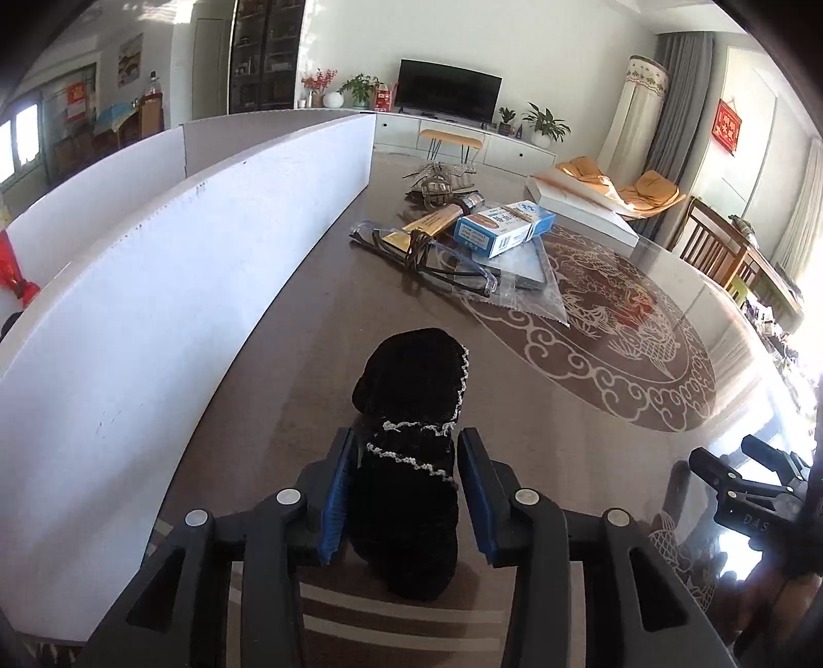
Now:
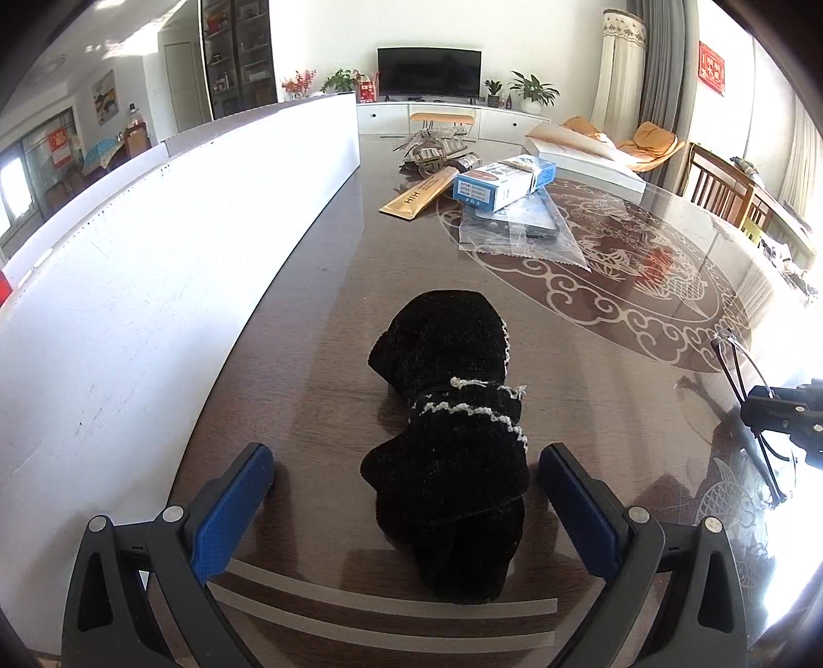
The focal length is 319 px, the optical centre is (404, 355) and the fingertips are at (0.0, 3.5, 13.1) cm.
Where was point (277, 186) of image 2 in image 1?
[293, 207]
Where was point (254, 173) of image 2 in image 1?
[275, 194]
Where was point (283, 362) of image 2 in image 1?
[277, 383]
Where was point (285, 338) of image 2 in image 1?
[280, 359]
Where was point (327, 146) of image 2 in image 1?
[343, 167]
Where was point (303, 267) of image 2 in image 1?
[305, 289]
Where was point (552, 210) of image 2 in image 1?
[543, 261]
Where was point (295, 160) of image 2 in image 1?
[312, 181]
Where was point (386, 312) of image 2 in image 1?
[376, 345]
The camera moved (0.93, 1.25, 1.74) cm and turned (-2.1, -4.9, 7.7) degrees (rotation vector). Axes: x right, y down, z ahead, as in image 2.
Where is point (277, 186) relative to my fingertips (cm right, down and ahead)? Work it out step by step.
Match in image 1: (293, 207)
Lens distortion: too large to triangulate
Estimated depth: about 17.4 cm
Right of the camera: about -8.2 cm
Down from the camera: about -11.0 cm
From the fingertips = (right, down, depth) - fingertips = (-8.2, -11.0, 17.4) - (0.0, 3.5, 13.1) = (-8.2, -14.5, 4.3) cm
Between the fingers? no
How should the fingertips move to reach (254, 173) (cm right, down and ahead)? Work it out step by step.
Match in image 1: (275, 194)
Lens distortion: too large to triangulate
Estimated depth: about 14.3 cm
Right of the camera: about -8.4 cm
Down from the camera: about -10.3 cm
From the fingertips = (right, down, depth) - fingertips = (-8.4, -10.3, 14.3) - (0.0, 3.5, 13.1) = (-8.4, -13.8, 1.2) cm
Between the fingers? no
